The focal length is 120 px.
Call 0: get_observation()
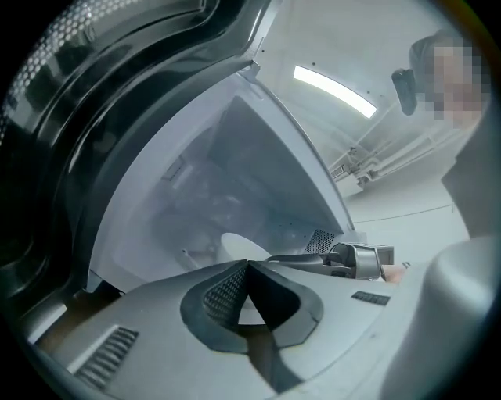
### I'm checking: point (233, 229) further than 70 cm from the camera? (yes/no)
no

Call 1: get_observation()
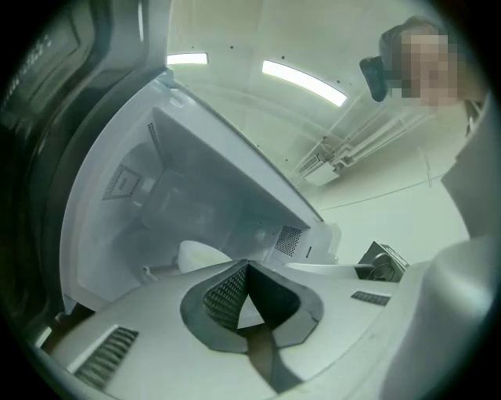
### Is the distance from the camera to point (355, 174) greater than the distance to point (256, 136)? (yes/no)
no

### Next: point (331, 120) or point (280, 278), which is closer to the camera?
point (280, 278)

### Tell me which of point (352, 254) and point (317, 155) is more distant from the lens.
point (317, 155)

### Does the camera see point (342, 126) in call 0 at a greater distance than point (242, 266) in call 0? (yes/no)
yes

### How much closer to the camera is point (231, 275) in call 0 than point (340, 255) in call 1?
155.2 cm

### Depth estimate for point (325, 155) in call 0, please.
266.1 cm

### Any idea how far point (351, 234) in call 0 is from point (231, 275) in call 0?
25.5 cm

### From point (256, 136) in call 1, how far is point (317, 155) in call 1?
177.6 cm

